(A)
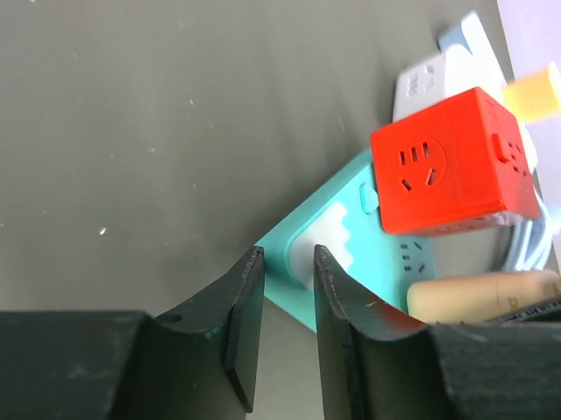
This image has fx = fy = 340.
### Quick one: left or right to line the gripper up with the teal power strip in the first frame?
right

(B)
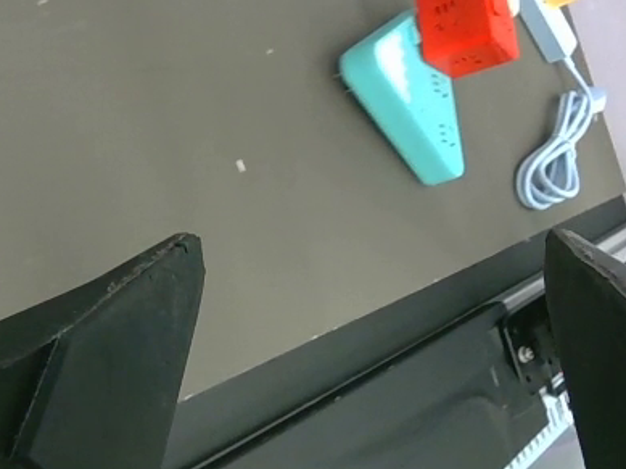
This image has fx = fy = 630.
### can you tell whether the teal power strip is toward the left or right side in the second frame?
right

